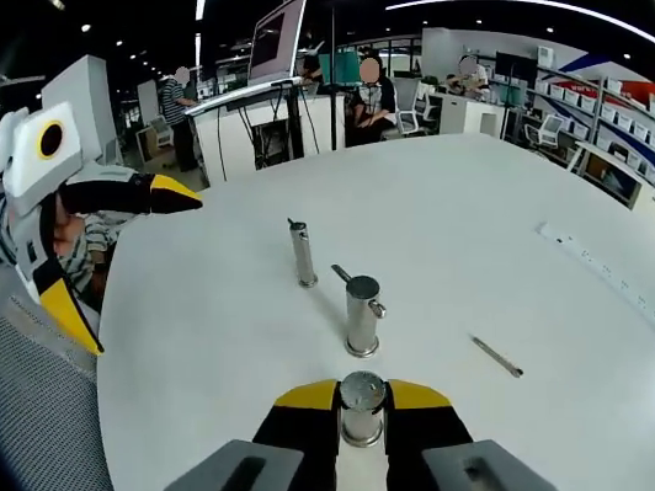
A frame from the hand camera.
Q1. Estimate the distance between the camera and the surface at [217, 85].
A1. Measured from the camera, the surface at [217, 85] is 3.37 m away.

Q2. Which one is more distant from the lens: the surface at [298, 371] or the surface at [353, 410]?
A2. Of the surface at [298, 371] and the surface at [353, 410], the one sitting further away is the surface at [298, 371].

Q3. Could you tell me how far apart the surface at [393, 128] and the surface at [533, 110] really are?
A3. The real-world distance between the surface at [393, 128] and the surface at [533, 110] is approximately 3.63 m.

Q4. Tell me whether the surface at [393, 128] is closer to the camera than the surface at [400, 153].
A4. no

